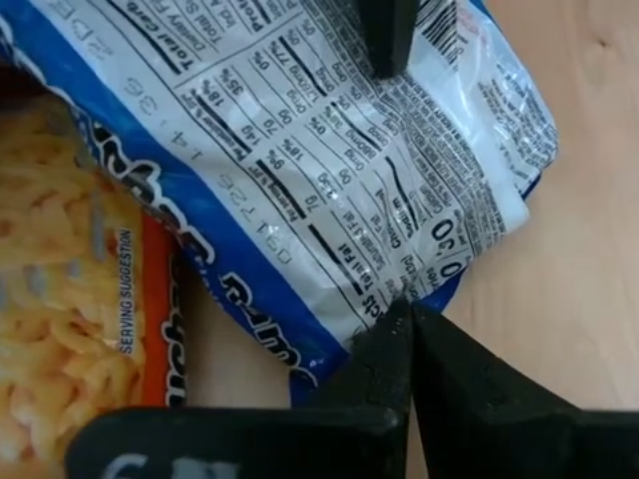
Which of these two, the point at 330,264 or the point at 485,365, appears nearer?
the point at 485,365

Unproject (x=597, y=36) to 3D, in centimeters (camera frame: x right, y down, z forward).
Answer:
(11.3, -8.3, 16.3)

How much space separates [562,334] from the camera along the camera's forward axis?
0.353 ft

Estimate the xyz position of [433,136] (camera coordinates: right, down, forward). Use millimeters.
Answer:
(27, -24, 99)

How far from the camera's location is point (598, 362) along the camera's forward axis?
10.4 cm

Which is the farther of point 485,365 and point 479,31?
point 479,31

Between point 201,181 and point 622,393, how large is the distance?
11.2 centimetres

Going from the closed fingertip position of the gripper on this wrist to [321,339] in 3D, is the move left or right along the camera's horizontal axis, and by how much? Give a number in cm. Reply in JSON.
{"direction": "left", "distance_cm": 2.1}

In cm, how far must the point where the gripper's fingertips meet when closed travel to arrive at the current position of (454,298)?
1.5

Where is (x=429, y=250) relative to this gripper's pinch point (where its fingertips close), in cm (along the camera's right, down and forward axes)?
(0.4, -1.7, -0.8)

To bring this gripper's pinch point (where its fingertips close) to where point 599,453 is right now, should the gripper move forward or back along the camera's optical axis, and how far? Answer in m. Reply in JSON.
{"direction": "back", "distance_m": 0.075}

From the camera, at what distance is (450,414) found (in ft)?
0.22

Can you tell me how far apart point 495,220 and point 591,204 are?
0.152ft

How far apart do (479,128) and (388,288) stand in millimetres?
45

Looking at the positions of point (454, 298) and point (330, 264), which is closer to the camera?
point (330, 264)

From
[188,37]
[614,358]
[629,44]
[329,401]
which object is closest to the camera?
[329,401]

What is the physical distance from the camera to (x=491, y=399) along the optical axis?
58mm

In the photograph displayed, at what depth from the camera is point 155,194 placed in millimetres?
83

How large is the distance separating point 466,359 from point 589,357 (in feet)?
0.19

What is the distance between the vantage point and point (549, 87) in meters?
0.15

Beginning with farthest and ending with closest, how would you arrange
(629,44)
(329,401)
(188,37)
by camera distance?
(629,44), (188,37), (329,401)

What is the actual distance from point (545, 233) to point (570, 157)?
0.109 ft

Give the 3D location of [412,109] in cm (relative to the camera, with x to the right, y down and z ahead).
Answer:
(2.1, -3.0, 9.7)

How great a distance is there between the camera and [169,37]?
0.270 ft

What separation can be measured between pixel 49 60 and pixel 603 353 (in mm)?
137

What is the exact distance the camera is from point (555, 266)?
0.383 feet

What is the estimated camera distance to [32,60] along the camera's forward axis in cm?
7.9
